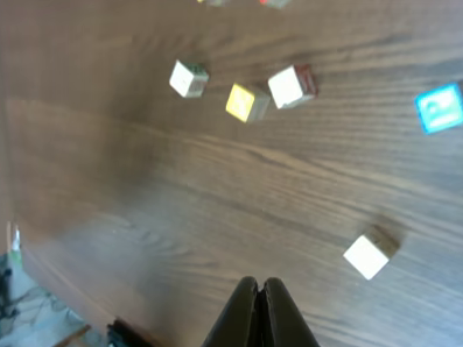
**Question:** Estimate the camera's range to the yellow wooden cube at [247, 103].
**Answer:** Maybe 38.3 centimeters.

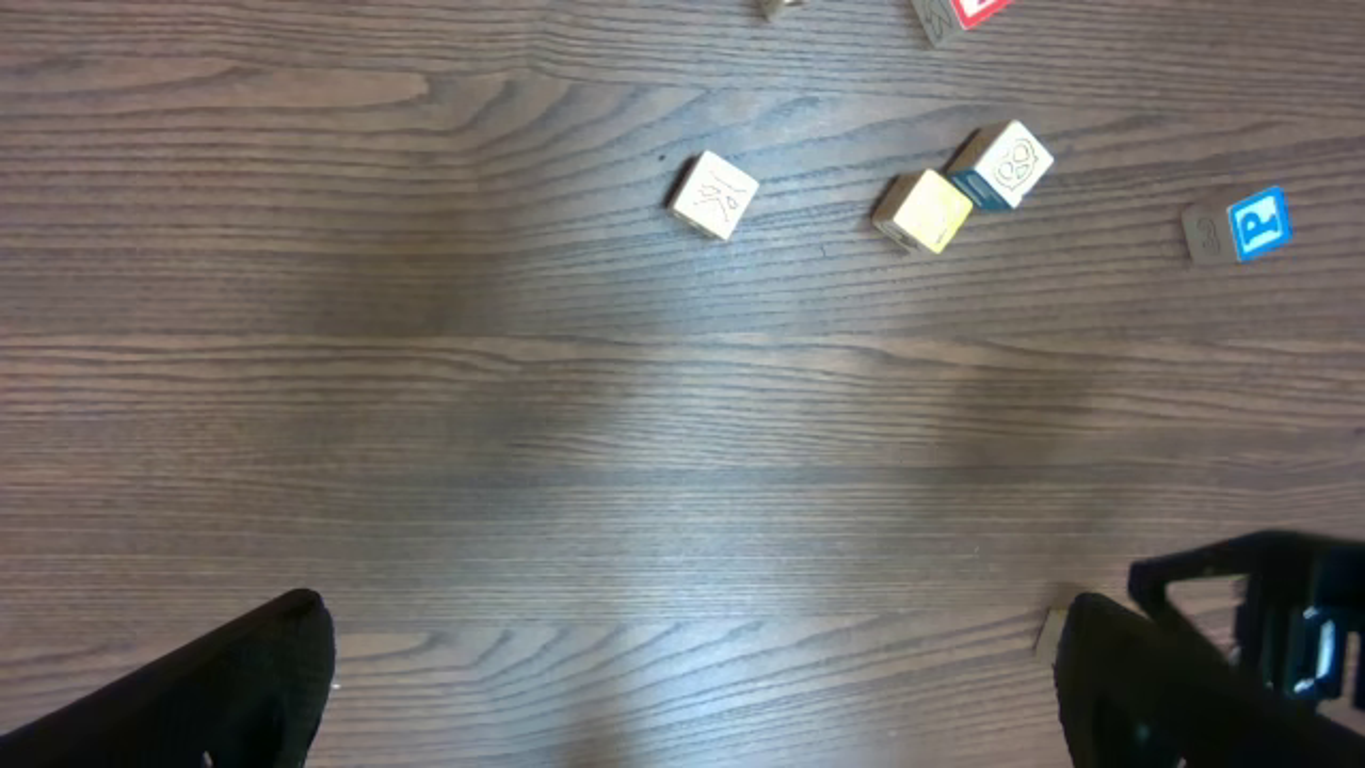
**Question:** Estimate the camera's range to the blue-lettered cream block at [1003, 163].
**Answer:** Maybe 32.7 centimeters.

